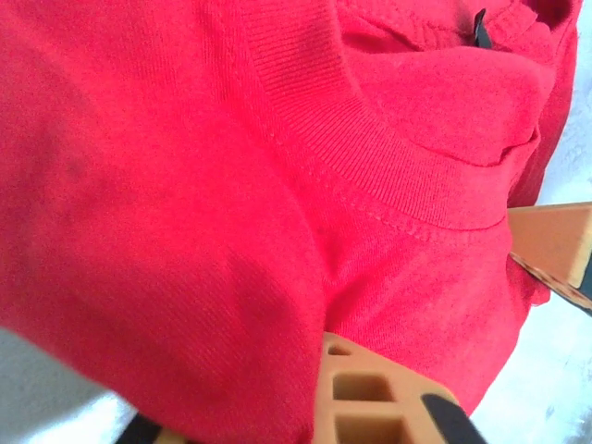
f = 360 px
Question: Is the spot at 356,375 more remote from the camera than the spot at 371,185?
Answer: no

Question: Estimate, in the real 3D scene, the distance from the spot at 371,185 to the spot at 412,286. (Unit: centimeters)
Answer: 3.6cm

Question: For this image, determine the depth of the spot at 427,393. (Unit: centimeters)
Answer: 6.2cm

Question: Which object, the spot at 418,110 or the spot at 566,378, has more distance to the camera?
Answer: the spot at 566,378

Question: For this image, determine the depth of the spot at 459,93. (Unit: centimeters)
Answer: 12.0cm

Question: Tell me how far into the scene the spot at 412,286 sits, measured from the camera. (Unit: centimeters)
Answer: 11.3cm

